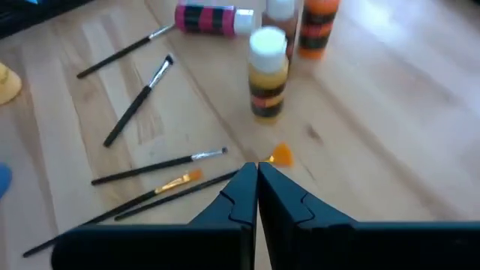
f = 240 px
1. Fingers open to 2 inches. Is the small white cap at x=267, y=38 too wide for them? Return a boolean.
False
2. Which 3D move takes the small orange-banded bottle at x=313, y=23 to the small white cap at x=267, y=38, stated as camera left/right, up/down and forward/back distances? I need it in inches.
Left: 2.2 inches, then down: 1.7 inches, then back: 2.8 inches
